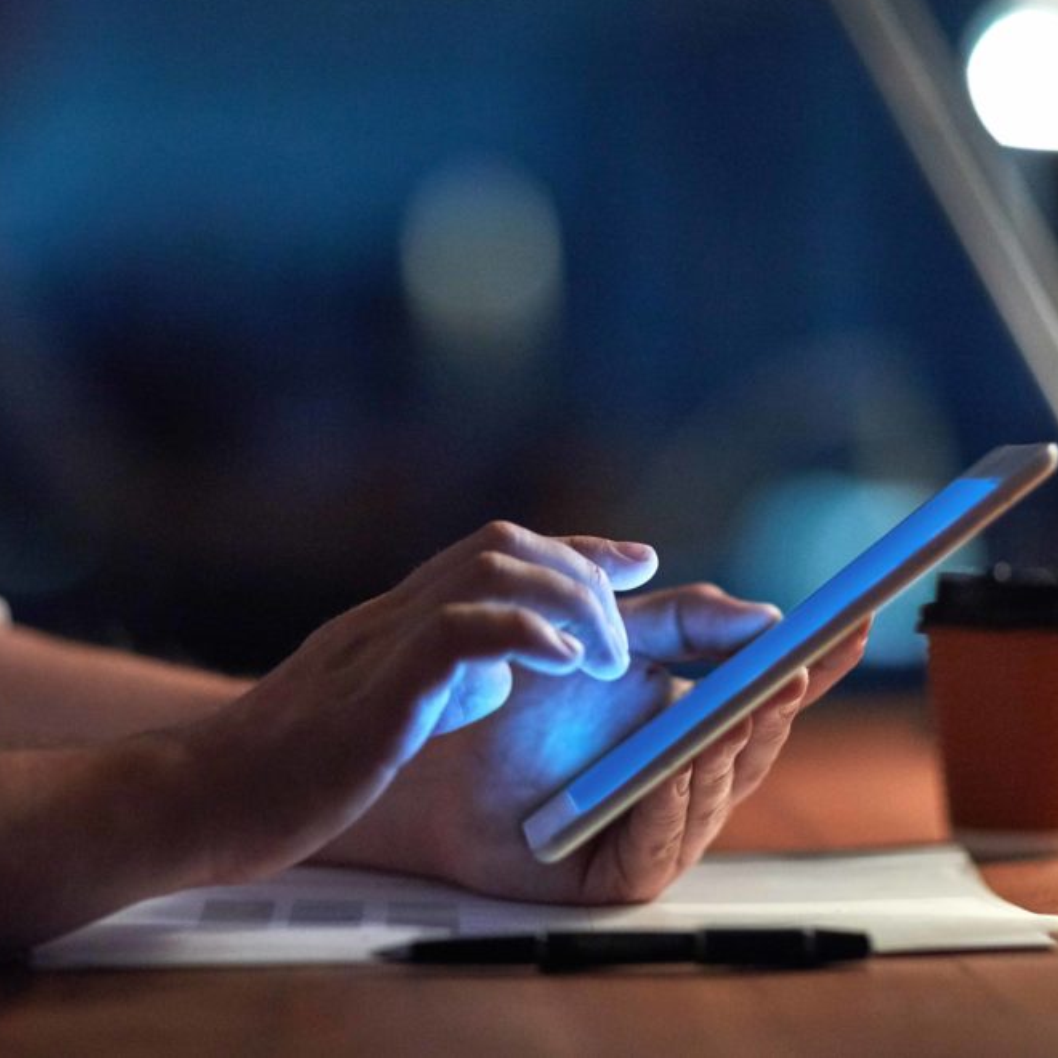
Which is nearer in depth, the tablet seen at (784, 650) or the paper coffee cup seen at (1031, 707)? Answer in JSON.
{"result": "tablet"}

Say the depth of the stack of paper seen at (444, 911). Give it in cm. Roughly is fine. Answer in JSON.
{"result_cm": 78}

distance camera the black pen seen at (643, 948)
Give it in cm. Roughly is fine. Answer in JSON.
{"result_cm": 71}

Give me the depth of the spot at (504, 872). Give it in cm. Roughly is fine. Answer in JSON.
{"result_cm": 81}

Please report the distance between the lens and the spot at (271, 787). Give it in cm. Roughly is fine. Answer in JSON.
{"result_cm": 70}

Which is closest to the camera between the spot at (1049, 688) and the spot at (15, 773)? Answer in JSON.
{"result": "spot at (15, 773)"}

